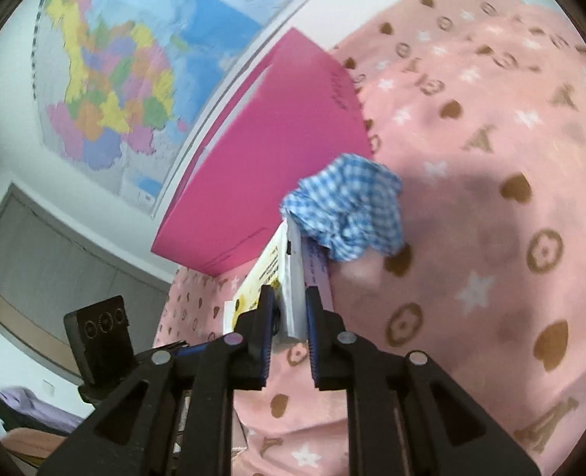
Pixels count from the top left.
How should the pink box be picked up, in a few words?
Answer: Grip opposite sides gently, without crushing
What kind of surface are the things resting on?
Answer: They are resting on a pink patterned cloth with stars, hearts and rings.
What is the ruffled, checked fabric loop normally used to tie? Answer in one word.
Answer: Hair
I want to know how far the surface at column 407, row 184 is from the surface at column 419, row 351. Tell me briefly.
Answer: It comes to 10.6 cm.
Estimate depth: the surface at column 168, row 84. Tell me briefly.
Answer: Depth: 33.1 cm.
Give an estimate of the distance between the surface at column 190, row 265 and the blue checked scrunchie at column 347, row 211. Tell me briefly.
Answer: roughly 27.0 cm
